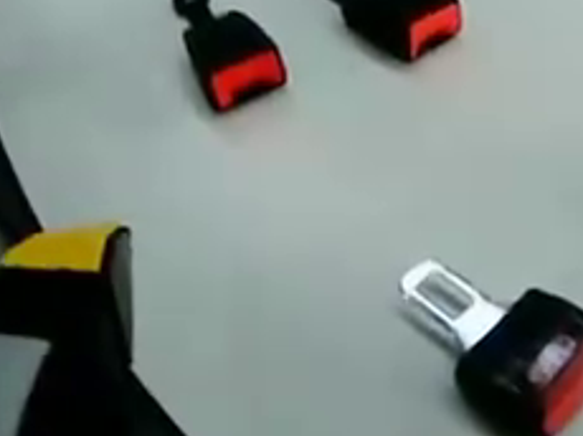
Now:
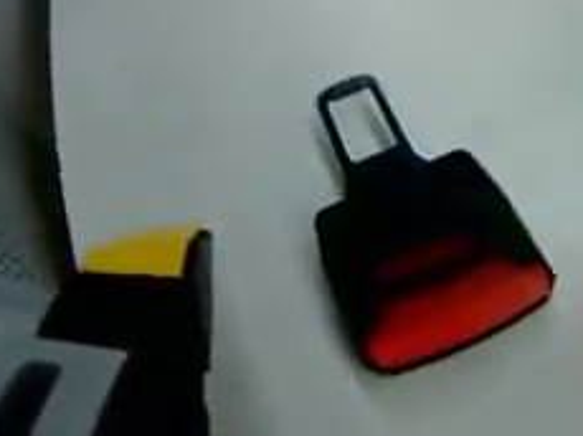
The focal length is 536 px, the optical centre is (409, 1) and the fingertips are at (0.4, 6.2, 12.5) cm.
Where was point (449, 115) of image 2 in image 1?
[490, 268]
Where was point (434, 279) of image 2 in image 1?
[558, 366]
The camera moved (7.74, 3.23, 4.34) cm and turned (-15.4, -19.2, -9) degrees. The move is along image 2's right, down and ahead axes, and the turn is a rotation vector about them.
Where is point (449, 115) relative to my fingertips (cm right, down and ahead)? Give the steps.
In image 1: (490, 268)
Lens distortion: large, but it mostly cancels out here
With the camera's turn undone = (490, 268) rotated by (15.4, 19.2, 9) degrees = (639, 145)
Shift in x = 639 - 449 = 190 px
Pixels from centre = 639 - 409 = 230 px
Depth = (focal length · move right - pixels from centre · move ahead) / shift = (536 · 7.74 - 230 · 4.34) / 190 = (4148.64 - 998.2) / 190 = 3150.44 / 190 = 16.6 cm
Right of the camera = (x - centre x) · depth / focal length = (449 - 409) · 16.6 / 536 = 1.2 cm
Down from the camera = (y - centre y) · depth / focal length = (115 - 1) · 16.6 / 536 = 3.5 cm
Offset = (right, down, depth) - fingertips = (1.2, 3.5, 16.6) - (0.4, 6.2, 12.5) = (0.8, -2.7, 4.1) cm
If I closed now, would that point be between the fingertips? no
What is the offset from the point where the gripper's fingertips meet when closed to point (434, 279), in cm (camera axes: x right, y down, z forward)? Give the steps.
In image 1: (558, 366)
Lens distortion: too large to triangulate
Depth by eye ≈ 10.7 cm
Right of the camera ≈ 0.5 cm
Down from the camera ≈ 6.2 cm
Offset = (right, down, depth) - fingertips = (0.5, 6.2, 10.7) - (0.4, 6.2, 12.5) = (0.1, 0.0, -1.8) cm
If I closed now, would that point be between the fingertips? yes
